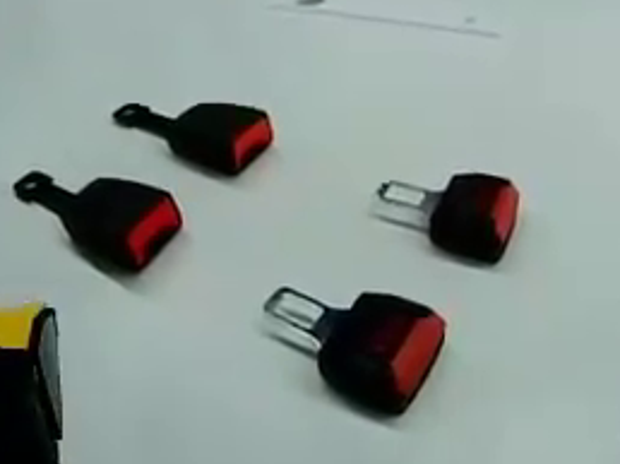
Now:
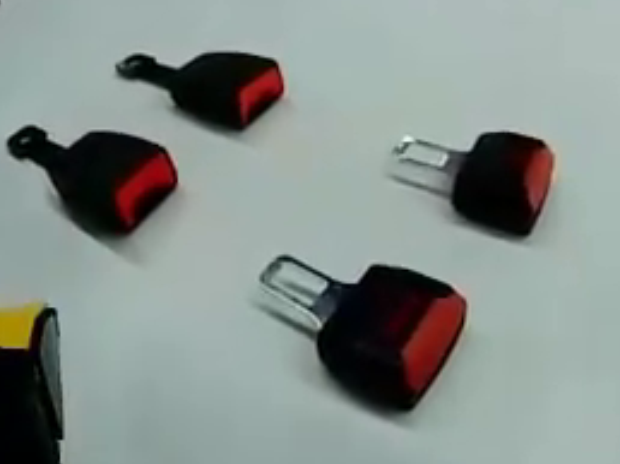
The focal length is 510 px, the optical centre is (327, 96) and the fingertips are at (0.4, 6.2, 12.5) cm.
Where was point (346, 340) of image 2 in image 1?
[343, 356]
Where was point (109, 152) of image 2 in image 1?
[117, 198]
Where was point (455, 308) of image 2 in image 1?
[435, 328]
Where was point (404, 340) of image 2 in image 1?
[393, 354]
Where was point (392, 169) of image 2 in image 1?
[375, 209]
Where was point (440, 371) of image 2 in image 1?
[424, 382]
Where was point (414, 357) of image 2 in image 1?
[402, 369]
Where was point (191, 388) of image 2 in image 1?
[205, 403]
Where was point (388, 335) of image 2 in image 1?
[378, 351]
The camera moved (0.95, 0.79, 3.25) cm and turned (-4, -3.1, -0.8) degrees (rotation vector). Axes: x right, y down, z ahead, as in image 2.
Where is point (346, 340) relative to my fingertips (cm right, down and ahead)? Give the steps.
In image 1: (343, 356)
Lens distortion: too large to triangulate
Estimated depth ≈ 18.0 cm
Right of the camera ≈ 0.7 cm
Down from the camera ≈ 9.4 cm
Offset = (right, down, depth) - fingertips = (0.7, 9.4, 18.0) - (0.4, 6.2, 12.5) = (0.3, 3.2, 5.5) cm
Between the fingers? no
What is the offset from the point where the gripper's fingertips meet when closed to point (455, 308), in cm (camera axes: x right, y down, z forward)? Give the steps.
In image 1: (435, 328)
Lens distortion: too large to triangulate
Estimated depth ≈ 19.0 cm
Right of the camera ≈ 5.2 cm
Down from the camera ≈ 8.7 cm
Offset = (right, down, depth) - fingertips = (5.2, 8.7, 19.0) - (0.4, 6.2, 12.5) = (4.8, 2.5, 6.5) cm
Between the fingers? no
